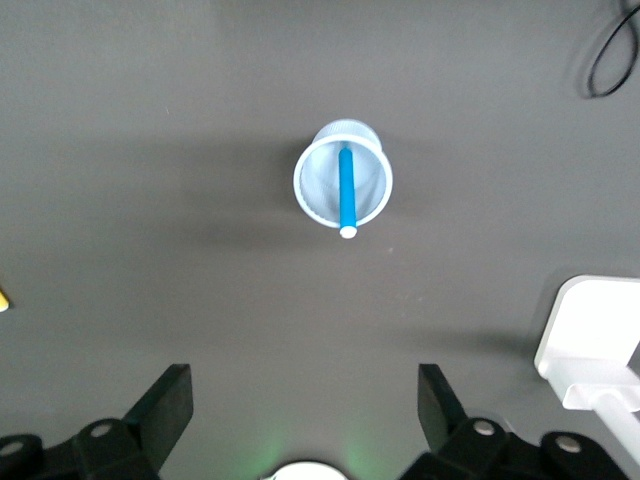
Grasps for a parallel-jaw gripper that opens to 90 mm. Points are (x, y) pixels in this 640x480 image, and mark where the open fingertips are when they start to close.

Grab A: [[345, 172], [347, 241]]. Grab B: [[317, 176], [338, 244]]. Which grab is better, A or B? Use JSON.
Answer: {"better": "A", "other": "slips"}

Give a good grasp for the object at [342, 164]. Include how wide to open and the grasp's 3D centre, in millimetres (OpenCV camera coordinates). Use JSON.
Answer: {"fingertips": [[318, 212], [377, 210]], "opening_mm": 58, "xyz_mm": [24, -30, 383]}

